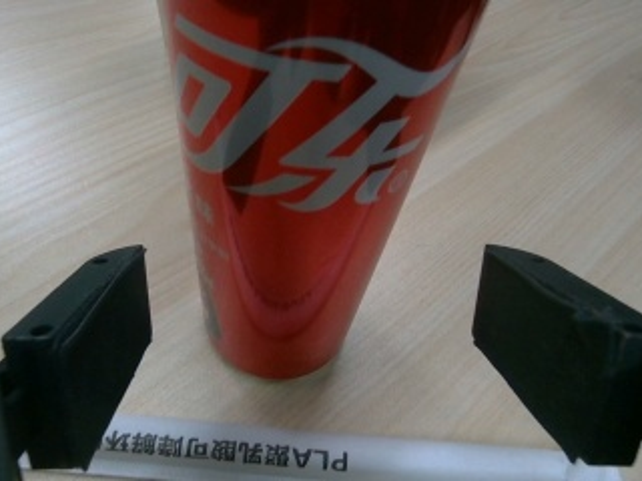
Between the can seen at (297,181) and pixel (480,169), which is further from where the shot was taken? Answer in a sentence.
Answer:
In terms of distance to the camera, between pixel (480,169) and the can seen at (297,181) the larger belongs to pixel (480,169).
